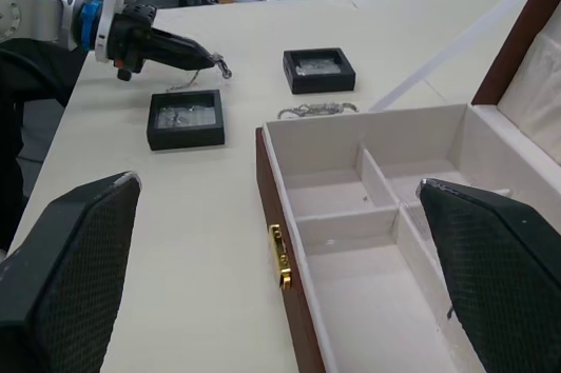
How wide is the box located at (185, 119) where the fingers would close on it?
Around 6.9 cm.
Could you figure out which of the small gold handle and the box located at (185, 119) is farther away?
The box.
